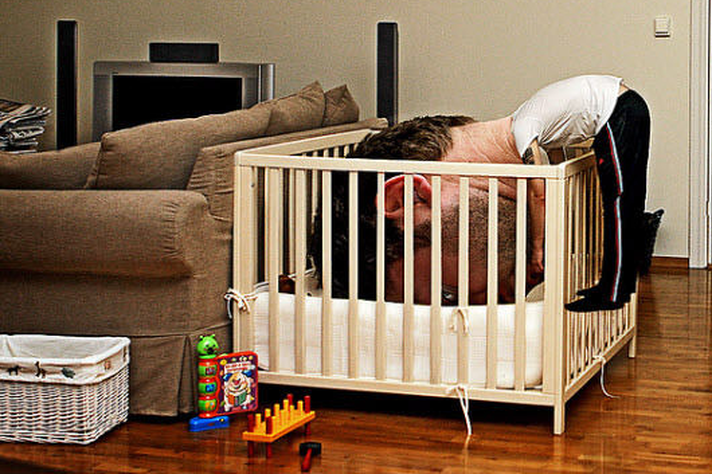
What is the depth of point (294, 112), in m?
3.956
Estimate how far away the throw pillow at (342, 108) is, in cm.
437.5
